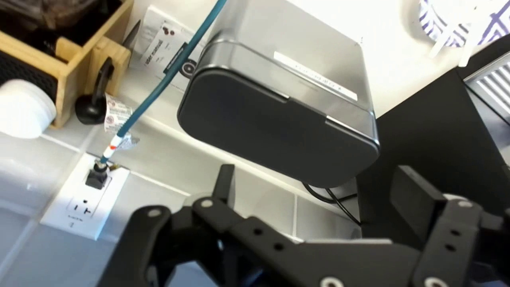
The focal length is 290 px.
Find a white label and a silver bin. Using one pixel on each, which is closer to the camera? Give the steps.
White label: pixel (316, 75), depth ≈ 35.3 cm
Silver bin: pixel (287, 87), depth ≈ 31.0 cm
Comparison: 31.0 < 35.3
Closer: silver bin
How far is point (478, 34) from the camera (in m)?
0.420
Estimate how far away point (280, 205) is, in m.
0.594
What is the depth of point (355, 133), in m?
0.328
